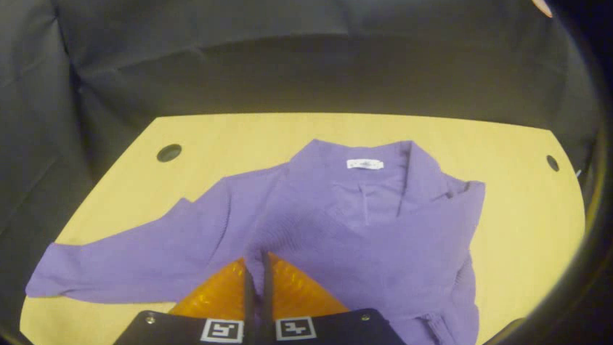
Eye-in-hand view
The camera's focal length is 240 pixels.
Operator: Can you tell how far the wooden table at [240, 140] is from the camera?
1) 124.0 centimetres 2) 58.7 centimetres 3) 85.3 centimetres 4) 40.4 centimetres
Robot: 4)
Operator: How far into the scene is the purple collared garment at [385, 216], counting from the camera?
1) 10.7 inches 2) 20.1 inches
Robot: 1)
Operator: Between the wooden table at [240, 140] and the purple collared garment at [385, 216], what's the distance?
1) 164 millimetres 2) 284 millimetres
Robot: 2)
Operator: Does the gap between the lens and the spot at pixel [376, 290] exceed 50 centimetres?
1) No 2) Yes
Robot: 1)
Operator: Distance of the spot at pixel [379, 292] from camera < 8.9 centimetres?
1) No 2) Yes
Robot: 1)
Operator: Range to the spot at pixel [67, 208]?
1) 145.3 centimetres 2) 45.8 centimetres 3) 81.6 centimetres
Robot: 2)
